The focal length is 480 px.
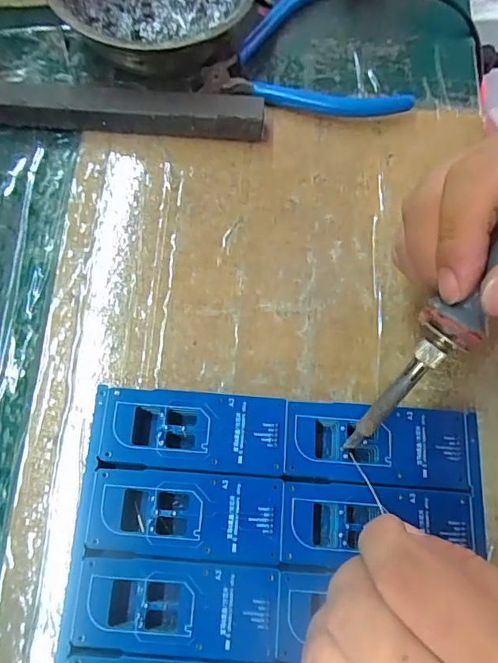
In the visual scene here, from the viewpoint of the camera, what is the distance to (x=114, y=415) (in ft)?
0.76

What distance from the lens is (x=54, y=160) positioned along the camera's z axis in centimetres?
32.2

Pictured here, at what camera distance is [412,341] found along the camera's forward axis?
27.9 centimetres

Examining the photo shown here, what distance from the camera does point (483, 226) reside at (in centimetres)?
18.8

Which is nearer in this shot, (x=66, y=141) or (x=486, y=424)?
(x=486, y=424)

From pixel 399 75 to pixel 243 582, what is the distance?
0.35 meters

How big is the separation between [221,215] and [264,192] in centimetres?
3.1

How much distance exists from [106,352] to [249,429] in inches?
3.67

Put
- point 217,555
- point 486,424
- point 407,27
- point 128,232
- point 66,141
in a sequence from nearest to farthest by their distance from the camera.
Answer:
point 217,555, point 486,424, point 128,232, point 66,141, point 407,27

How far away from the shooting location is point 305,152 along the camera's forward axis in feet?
1.08

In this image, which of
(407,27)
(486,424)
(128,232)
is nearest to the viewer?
(486,424)

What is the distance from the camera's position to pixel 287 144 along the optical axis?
32.9 cm

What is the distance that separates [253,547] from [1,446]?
144 mm

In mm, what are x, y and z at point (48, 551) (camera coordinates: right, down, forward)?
(-100, 109, 218)

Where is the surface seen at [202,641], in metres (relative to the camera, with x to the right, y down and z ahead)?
(-0.021, 0.136, 0.189)

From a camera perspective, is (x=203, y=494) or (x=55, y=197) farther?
(x=55, y=197)

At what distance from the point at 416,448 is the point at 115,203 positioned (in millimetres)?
225

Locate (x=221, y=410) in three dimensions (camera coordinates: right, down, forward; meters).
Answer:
(-0.014, 0.040, 0.235)

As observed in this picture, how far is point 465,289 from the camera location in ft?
0.64

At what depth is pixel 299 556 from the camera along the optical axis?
20.8 cm

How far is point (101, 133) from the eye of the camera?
327 millimetres

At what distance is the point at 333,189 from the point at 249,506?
20.6 centimetres

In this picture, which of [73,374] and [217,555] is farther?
[73,374]
